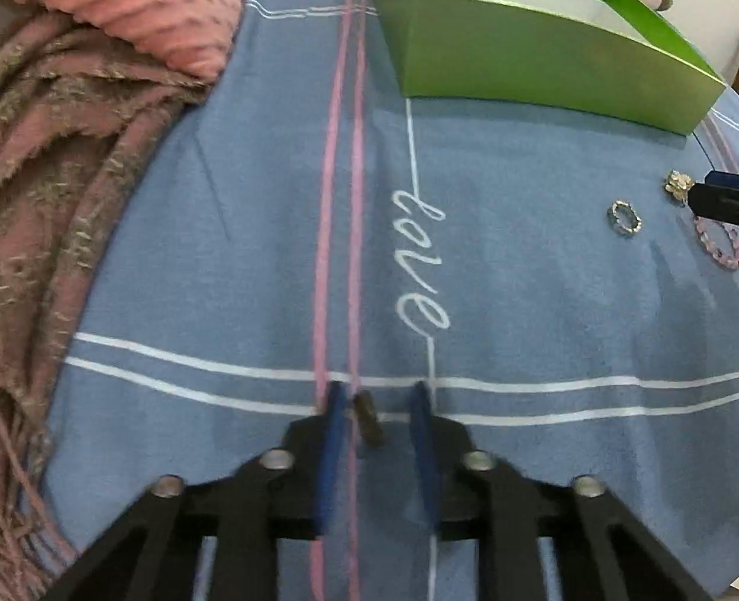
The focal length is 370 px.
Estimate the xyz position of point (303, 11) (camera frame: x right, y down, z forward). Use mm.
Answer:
(-61, -261, 249)

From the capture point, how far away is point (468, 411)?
13.0 cm

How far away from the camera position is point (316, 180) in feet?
0.557

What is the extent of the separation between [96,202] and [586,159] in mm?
280

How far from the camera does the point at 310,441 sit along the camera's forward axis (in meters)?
0.089

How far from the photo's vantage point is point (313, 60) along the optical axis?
8.40 inches

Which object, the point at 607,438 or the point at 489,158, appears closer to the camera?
the point at 607,438

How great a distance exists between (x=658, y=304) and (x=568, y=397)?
83 millimetres

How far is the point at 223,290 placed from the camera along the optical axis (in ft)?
0.486

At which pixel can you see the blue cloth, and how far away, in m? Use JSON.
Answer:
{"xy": [522, 290], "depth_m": 0.150}

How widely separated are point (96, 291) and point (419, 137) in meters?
0.190

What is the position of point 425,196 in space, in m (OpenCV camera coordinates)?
(0.027, -0.050, 0.167)

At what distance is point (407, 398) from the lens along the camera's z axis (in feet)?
0.434

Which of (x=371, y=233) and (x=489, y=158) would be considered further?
(x=489, y=158)

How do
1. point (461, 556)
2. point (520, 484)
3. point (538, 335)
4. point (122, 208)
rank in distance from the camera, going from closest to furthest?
point (520, 484), point (461, 556), point (538, 335), point (122, 208)

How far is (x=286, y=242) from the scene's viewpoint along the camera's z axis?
0.156 m

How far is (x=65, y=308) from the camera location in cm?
13.3

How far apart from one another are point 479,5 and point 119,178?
0.688ft
